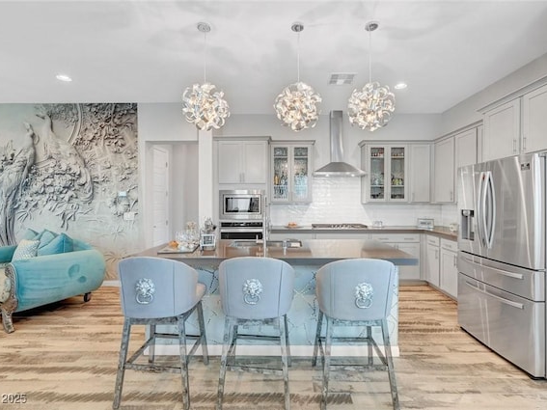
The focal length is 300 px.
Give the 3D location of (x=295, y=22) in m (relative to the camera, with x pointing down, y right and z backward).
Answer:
(-1.48, 0.18, -2.47)

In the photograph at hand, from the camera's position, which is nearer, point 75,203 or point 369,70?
point 369,70

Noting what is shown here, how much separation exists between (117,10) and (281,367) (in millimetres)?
3083

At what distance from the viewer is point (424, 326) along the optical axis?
3238 mm

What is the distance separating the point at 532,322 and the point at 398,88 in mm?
2900

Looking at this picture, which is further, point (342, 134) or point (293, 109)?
point (342, 134)

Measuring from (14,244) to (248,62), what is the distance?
15.2 ft

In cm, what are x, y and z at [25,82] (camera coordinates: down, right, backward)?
(-151, -306, -384)

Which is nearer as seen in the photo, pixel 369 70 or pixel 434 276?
pixel 369 70

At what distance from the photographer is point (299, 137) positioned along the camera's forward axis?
16.9 feet

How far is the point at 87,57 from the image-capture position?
10.3 ft

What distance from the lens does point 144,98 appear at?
445 cm

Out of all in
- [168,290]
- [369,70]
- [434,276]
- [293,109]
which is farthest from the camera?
[434,276]

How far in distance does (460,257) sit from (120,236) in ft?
15.2

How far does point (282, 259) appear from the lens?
7.14ft

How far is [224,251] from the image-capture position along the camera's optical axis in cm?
244

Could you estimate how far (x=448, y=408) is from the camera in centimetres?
197

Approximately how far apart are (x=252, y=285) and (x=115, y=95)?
12.3ft

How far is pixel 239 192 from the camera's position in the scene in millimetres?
4690

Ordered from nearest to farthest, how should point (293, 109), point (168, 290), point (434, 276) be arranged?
point (168, 290) → point (293, 109) → point (434, 276)

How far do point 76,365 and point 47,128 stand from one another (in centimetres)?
375

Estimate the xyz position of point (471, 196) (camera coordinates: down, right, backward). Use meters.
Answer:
(-0.08, 1.93, -2.93)

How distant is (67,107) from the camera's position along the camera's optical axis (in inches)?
186
